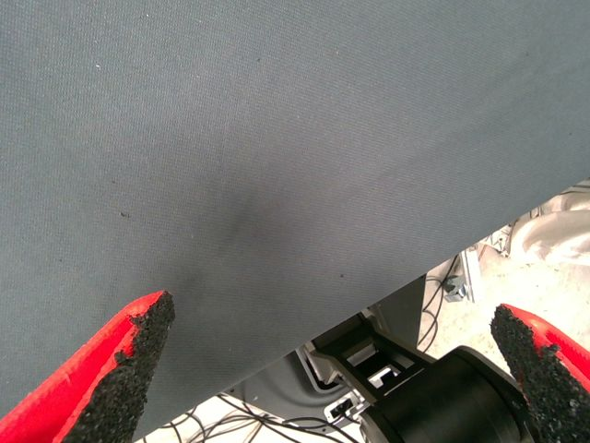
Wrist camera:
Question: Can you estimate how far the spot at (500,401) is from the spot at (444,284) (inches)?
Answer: ~34.3 inches

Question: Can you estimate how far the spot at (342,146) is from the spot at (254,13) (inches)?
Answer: ~2.5 inches

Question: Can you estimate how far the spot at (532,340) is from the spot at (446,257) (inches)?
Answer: ~4.4 inches

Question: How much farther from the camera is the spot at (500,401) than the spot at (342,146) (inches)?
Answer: ~9.5 inches

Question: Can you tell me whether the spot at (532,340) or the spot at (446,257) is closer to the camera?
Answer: The spot at (532,340)

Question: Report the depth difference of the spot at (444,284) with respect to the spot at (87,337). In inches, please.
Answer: ~42.9 inches

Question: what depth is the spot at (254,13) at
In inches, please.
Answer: ~5.3 inches

